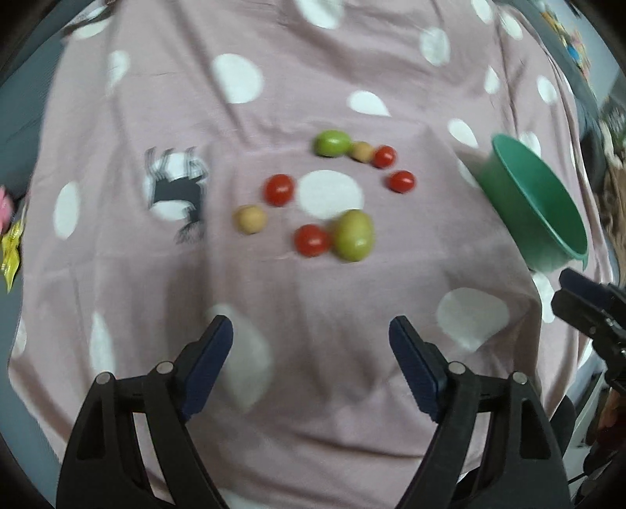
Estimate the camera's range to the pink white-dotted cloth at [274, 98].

Close to 24.3cm.

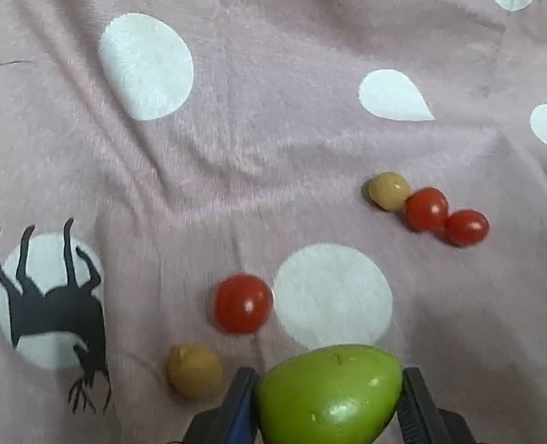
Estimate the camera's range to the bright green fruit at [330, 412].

Close to 8.7cm.

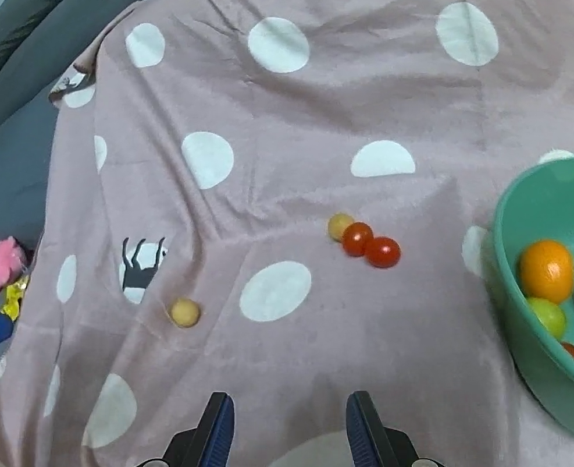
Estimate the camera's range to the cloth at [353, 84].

Close to 35.8cm.

